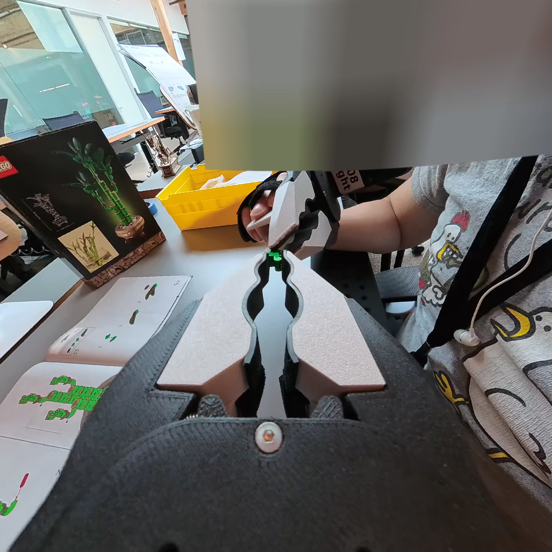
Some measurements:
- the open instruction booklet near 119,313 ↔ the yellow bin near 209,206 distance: 29.8 cm
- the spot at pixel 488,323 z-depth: 18.4 cm
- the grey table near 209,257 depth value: 50.8 cm
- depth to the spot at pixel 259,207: 20.7 cm
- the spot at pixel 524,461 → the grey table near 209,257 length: 50.3 cm
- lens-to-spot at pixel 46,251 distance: 183.2 cm
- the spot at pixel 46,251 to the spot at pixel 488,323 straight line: 258.9 cm
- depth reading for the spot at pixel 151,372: 6.8 cm
